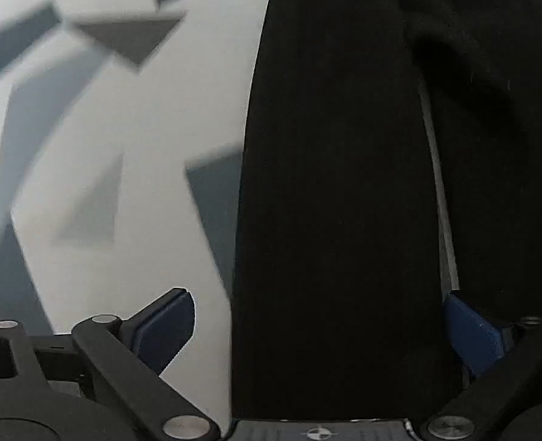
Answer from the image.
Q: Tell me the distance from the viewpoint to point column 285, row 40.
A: 20.8 cm
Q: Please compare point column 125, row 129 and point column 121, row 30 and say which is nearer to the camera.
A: point column 125, row 129
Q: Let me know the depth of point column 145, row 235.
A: 20.1 cm
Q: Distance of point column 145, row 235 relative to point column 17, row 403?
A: 14.0 cm
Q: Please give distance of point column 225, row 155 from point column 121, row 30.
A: 15.0 cm
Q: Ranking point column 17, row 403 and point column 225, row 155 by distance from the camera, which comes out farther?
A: point column 225, row 155
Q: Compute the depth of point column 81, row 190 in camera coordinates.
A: 22.7 cm
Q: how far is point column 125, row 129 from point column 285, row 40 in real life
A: 9.9 cm
